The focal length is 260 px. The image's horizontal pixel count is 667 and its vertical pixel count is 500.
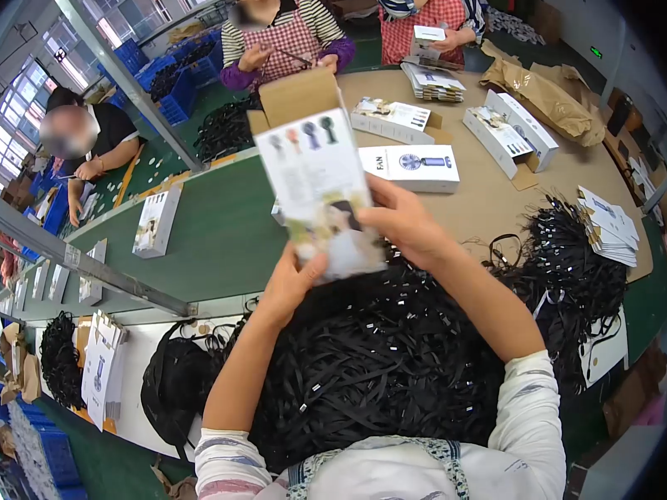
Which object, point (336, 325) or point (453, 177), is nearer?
point (336, 325)

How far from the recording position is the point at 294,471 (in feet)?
0.789

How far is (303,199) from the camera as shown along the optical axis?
273 mm

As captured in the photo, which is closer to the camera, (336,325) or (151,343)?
(336,325)

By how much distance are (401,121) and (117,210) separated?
1.061 metres

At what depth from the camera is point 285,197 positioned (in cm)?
27.2

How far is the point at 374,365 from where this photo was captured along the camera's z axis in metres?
0.336

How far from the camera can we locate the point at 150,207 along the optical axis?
2.025 feet

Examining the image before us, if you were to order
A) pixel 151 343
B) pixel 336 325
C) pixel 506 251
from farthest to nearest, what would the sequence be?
pixel 151 343, pixel 506 251, pixel 336 325

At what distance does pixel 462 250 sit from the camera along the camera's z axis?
25.1 centimetres

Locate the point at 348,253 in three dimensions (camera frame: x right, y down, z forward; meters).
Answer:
(0.017, 0.004, 0.293)

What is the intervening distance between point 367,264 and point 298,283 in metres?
0.083

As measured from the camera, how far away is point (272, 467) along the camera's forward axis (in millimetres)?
349

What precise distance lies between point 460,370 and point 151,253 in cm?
73.0

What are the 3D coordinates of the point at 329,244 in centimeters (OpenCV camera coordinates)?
(-0.4, -0.6, 29.1)

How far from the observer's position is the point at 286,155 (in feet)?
0.830

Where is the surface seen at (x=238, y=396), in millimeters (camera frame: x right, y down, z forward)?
(-121, 192, 279)

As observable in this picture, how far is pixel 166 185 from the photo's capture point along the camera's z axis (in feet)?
2.324

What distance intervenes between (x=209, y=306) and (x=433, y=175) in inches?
21.72

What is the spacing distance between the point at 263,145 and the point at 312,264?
5.65 inches

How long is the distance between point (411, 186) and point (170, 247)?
622 mm

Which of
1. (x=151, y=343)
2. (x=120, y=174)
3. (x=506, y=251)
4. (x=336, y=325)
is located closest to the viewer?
(x=336, y=325)
